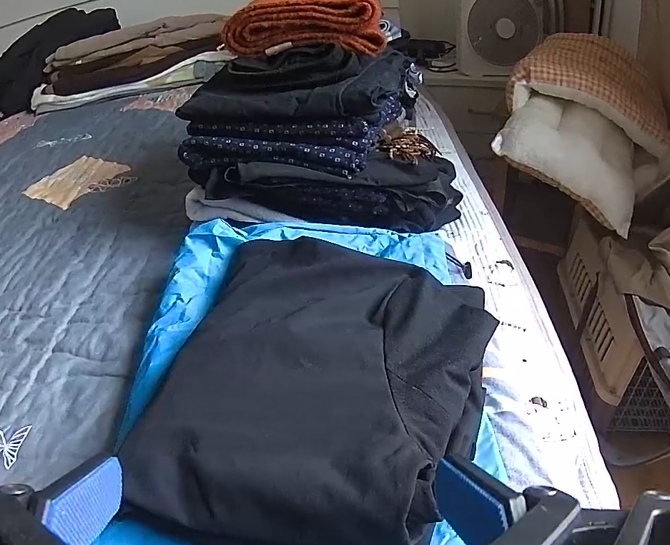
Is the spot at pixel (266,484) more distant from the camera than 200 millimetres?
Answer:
Yes
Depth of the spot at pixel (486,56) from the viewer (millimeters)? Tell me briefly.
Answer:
About 1502 millimetres.
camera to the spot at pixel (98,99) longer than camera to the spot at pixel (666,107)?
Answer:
Yes
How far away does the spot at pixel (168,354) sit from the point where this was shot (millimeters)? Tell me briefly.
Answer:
Approximately 449 millimetres.
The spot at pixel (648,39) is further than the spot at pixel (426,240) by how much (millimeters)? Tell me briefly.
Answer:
Looks like 515 millimetres.
